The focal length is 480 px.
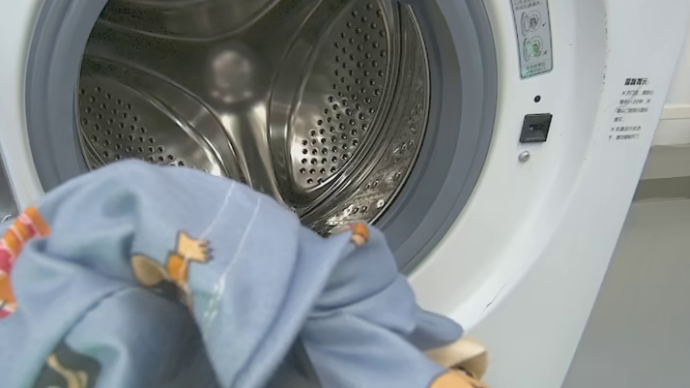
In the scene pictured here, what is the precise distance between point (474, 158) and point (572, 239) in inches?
4.47

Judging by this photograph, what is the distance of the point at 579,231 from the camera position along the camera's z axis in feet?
1.376

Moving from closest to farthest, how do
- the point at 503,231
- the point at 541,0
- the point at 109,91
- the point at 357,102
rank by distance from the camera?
the point at 541,0 → the point at 503,231 → the point at 109,91 → the point at 357,102

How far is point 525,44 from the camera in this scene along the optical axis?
353 mm

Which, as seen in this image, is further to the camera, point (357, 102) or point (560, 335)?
point (357, 102)

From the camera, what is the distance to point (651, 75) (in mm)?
375

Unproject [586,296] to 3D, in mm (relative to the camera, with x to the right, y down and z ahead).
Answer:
(207, 91, 456)

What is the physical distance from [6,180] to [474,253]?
35.6cm

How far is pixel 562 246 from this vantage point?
16.57 inches

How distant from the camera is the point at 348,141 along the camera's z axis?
67.8 cm

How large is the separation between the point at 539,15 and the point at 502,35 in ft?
0.085

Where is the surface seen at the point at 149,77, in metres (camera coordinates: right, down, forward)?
(-0.237, -0.142, 0.558)

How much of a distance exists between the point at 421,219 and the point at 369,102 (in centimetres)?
30.0

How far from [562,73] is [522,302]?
0.620 ft

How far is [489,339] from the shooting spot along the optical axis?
44.5 centimetres

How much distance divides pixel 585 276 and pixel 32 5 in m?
0.459

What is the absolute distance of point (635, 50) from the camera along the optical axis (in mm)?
363

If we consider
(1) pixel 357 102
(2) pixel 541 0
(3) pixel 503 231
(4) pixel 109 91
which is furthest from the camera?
(1) pixel 357 102

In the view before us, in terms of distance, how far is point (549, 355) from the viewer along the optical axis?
477mm

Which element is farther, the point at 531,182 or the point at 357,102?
the point at 357,102

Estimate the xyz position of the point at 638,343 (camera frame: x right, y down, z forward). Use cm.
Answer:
(47.8, 25.0, 86.9)

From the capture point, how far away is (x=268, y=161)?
0.649 meters

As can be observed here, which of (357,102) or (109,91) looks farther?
(357,102)
